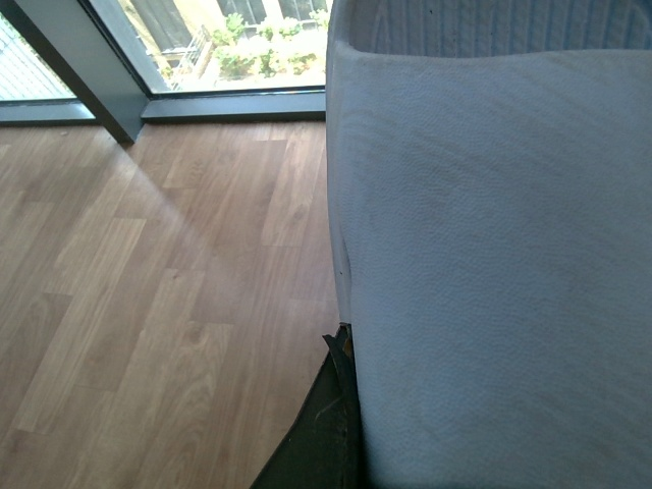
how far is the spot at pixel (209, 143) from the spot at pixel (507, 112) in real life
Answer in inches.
The distance is about 42.2 inches.

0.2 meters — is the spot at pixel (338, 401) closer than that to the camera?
Yes.

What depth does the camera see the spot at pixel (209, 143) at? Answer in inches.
Around 41.5 inches.

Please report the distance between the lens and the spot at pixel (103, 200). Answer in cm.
About 102.9 centimeters.

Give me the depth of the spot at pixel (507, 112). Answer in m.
It's roughly 0.069 meters from the lens.

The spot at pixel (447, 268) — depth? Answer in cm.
Around 6.6 centimeters.

